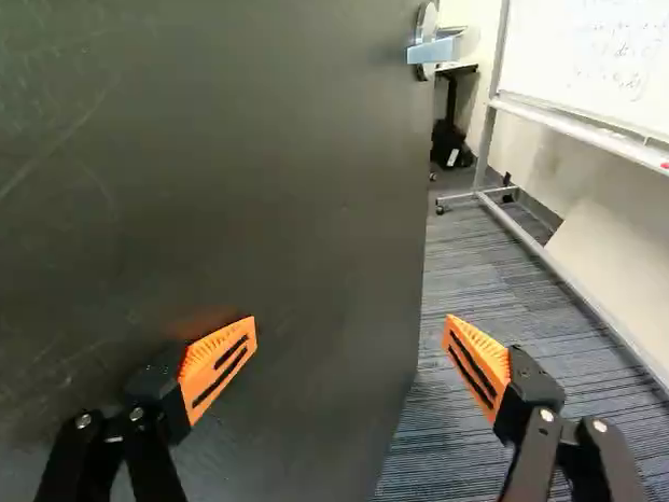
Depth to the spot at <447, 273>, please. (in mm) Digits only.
1371
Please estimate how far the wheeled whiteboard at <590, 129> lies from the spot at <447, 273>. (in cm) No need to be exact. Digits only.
79
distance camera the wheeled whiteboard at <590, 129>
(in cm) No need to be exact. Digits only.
86
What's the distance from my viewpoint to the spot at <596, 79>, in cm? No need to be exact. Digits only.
83
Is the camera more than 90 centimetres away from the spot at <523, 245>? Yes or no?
yes
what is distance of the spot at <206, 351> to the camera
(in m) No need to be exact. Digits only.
0.14
